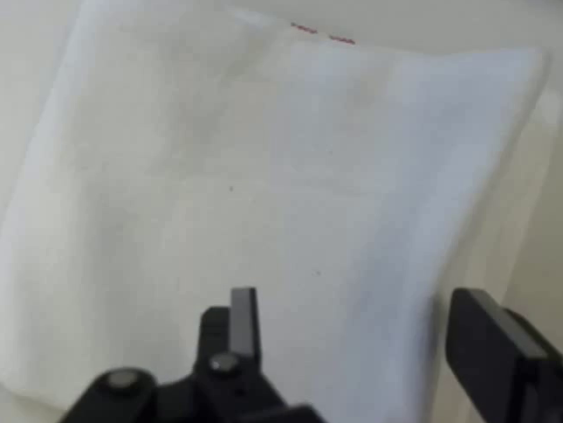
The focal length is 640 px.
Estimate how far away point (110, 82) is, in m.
0.22
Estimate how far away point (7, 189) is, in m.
0.25
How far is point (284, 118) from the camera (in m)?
0.22
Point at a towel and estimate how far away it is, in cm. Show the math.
Location: (236, 195)
Edge pixels: (18, 178), (450, 258)
Span in the image = sqrt((450 - 18)**2 + (258 - 178)**2) = 439 px
Actual span ~ 14.7 cm
Distance from the camera = focal length * actual span / span in the image = 640 * 14.7 / 439 = 21.4 cm
